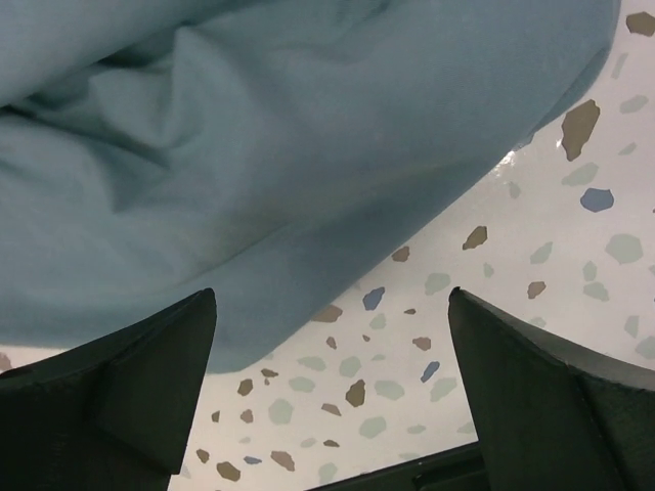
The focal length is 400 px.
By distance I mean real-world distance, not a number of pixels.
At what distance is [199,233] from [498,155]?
15.0 cm

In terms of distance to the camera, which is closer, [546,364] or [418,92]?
[546,364]

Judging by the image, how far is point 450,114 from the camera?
178 mm

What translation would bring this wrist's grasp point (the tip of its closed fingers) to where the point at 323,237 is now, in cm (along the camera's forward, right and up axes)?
(5.7, -0.5, 2.5)

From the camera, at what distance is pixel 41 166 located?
7.99 inches

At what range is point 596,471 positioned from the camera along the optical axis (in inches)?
2.70

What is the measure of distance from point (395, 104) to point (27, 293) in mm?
231

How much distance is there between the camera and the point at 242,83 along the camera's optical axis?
176 millimetres

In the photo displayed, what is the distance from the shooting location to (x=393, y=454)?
0.850 feet

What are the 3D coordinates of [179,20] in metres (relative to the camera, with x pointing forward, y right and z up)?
(0.166, -0.065, 0.096)

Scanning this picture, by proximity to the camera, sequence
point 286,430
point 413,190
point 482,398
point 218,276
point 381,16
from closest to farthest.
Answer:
point 482,398 → point 381,16 → point 413,190 → point 218,276 → point 286,430

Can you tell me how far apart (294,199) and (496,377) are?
12.4 centimetres

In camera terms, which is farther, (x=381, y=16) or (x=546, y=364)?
(x=381, y=16)

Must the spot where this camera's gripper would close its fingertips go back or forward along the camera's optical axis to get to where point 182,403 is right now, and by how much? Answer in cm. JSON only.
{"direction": "back", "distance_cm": 3.3}

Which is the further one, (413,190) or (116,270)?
(116,270)

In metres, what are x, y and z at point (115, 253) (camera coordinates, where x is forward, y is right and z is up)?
(0.218, -0.120, -0.001)

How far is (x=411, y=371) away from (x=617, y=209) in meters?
0.137

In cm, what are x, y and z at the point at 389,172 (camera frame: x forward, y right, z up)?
(19.0, 2.5, 3.7)

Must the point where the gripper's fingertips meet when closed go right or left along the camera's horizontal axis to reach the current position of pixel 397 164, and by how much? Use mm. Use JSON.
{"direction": "right", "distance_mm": 30}

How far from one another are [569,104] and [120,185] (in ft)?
0.717

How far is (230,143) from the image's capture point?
0.610 ft

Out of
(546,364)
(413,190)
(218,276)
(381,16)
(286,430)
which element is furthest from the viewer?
(286,430)

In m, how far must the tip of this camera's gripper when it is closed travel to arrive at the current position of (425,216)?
0.077

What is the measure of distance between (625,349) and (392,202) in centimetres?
15.8

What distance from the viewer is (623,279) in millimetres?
208

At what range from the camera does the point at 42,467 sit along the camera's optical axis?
6.4 cm

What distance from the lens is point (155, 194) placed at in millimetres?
202
